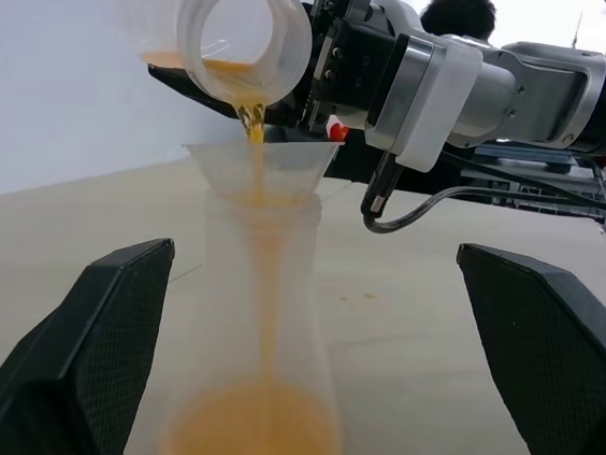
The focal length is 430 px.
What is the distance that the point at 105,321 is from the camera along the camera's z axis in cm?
6.4

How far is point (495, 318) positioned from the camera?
86mm

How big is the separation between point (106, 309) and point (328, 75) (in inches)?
5.86

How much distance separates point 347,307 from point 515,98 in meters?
0.20

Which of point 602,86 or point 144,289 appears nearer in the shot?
point 144,289

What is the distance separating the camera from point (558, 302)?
6.9 cm

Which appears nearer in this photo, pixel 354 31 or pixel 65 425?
pixel 65 425

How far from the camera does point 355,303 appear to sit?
14.05 inches

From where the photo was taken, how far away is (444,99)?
0.573ft

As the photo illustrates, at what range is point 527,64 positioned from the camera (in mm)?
228

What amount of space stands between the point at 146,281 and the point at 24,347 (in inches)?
1.03

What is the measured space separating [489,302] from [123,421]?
0.242 feet

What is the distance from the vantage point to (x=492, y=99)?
221mm

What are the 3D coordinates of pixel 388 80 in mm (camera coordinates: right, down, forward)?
(36, -63, 181)

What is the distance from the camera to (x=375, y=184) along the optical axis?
21.2cm

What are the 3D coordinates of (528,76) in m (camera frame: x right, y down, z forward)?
(0.120, -0.080, 0.228)

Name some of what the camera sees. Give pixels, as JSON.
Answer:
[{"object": "bottle", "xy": [260, 336]}, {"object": "orange liquid", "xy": [256, 180]}]

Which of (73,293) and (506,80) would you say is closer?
(73,293)
